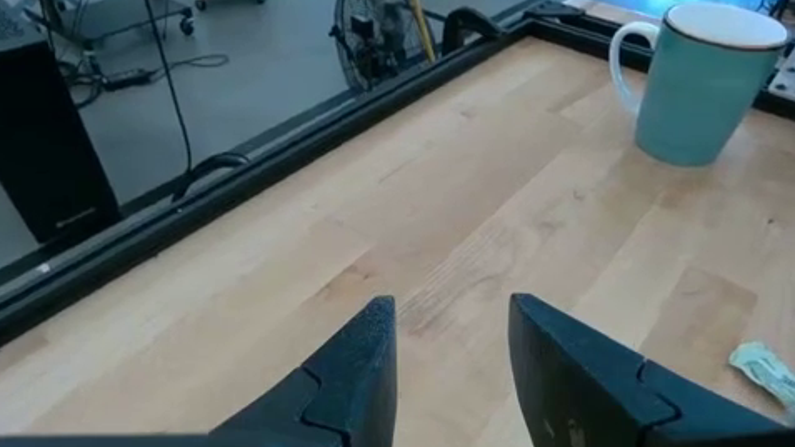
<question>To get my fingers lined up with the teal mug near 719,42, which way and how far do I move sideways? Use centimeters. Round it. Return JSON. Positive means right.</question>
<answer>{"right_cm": 24}</answer>
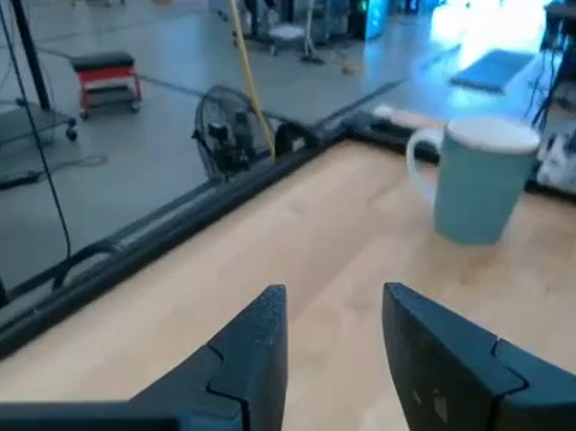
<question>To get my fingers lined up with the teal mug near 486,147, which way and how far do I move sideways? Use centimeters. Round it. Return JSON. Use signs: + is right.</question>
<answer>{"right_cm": 18}</answer>
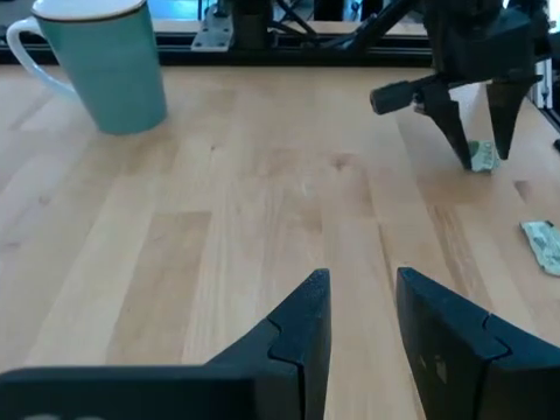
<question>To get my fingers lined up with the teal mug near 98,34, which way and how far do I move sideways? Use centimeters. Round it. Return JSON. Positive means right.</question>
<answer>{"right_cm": -21}</answer>
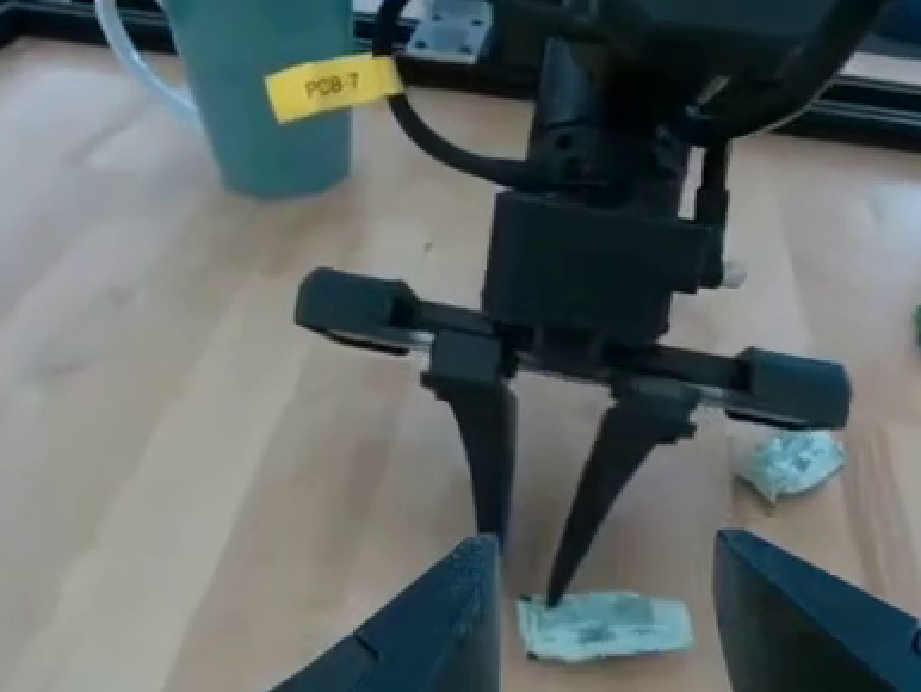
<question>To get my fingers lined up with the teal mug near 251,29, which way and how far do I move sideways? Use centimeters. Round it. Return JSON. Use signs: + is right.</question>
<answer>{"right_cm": -14}</answer>
